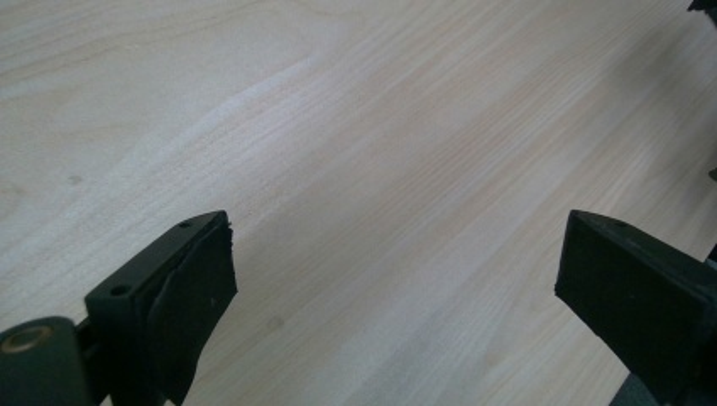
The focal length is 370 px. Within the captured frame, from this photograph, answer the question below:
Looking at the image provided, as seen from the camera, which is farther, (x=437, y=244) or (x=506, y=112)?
(x=506, y=112)

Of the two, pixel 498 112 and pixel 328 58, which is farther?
pixel 498 112

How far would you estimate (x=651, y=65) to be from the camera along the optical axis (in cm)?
22.9

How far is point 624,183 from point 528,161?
7.2 cm

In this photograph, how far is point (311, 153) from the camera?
15.0cm

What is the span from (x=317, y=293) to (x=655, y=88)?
0.244 meters

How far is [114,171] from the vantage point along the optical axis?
12.6 centimetres

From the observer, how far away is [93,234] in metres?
0.122

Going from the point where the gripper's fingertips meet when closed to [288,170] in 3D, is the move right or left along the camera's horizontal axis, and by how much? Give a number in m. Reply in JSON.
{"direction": "left", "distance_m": 0.038}

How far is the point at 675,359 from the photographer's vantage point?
0.064 m

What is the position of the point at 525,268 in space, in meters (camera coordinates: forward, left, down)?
(0.182, -0.083, 0.032)

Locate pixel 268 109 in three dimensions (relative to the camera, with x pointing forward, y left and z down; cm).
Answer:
(14.6, 3.6, -3.7)

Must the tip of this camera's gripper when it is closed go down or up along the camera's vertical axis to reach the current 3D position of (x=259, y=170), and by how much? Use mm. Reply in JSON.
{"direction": "up", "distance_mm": 20}

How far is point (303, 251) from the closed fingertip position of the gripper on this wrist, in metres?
0.047

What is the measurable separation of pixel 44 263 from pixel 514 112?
20.6cm

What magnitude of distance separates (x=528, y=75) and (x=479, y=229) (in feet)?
0.291

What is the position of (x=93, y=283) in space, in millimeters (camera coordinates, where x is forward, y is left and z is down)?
(120, 88, 26)

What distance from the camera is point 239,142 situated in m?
0.141

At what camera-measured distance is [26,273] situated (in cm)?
11.5

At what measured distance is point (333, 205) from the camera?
0.152 metres

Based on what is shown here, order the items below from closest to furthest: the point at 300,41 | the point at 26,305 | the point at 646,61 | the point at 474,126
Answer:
the point at 26,305 < the point at 300,41 < the point at 474,126 < the point at 646,61

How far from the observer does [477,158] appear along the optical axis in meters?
0.178

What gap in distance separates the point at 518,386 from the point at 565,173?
0.112m

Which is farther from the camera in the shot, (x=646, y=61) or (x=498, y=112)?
(x=646, y=61)

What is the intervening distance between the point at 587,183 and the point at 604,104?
0.166ft

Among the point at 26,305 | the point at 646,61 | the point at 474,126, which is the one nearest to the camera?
the point at 26,305

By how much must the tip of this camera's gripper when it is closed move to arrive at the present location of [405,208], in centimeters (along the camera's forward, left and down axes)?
(4.9, -1.1, -0.5)
